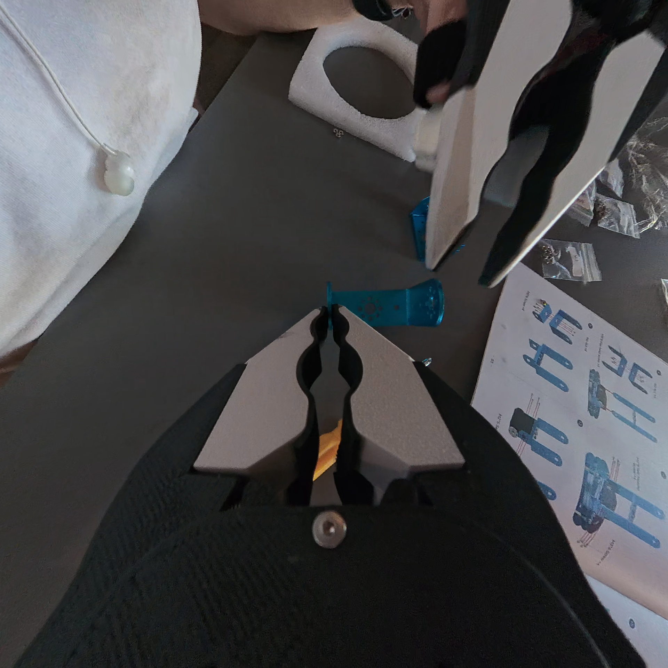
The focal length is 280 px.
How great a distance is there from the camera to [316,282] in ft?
0.660

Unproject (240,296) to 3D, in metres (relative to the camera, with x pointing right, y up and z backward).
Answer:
(-0.062, 0.025, -0.186)

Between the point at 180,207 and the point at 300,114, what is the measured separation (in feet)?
0.415

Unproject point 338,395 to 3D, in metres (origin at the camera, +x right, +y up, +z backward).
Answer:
(0.003, -0.041, -0.188)

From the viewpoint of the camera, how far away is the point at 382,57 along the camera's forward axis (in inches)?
10.40

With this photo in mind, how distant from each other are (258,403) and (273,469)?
20 millimetres

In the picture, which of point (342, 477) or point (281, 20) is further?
point (281, 20)

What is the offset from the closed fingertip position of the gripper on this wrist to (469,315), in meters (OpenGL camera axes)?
(0.112, 0.002, -0.074)

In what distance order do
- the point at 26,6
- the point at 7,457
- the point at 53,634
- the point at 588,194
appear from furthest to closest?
the point at 588,194 → the point at 7,457 → the point at 26,6 → the point at 53,634

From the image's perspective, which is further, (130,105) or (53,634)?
(130,105)

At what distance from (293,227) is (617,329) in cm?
31.1

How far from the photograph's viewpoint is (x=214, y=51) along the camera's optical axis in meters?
0.235

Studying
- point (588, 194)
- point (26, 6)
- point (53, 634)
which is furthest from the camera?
point (588, 194)

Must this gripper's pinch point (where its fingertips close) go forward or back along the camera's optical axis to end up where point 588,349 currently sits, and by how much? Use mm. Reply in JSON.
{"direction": "forward", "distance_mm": 95}

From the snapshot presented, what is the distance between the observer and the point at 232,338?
0.179 m

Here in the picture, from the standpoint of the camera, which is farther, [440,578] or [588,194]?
[588,194]

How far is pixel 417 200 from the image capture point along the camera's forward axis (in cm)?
23.9

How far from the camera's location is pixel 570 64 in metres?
0.116

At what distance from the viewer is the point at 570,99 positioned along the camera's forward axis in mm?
114

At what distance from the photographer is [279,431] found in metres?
0.072

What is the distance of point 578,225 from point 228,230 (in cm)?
33.2

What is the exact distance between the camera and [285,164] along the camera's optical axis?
0.707ft

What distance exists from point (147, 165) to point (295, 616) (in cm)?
21.9

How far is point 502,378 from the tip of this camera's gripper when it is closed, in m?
0.151

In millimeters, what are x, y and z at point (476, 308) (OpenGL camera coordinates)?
(117, 21, -230)

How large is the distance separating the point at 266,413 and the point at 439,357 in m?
0.167

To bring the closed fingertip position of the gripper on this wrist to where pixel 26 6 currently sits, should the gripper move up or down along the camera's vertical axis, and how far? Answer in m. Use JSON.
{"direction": "up", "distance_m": 0.105}
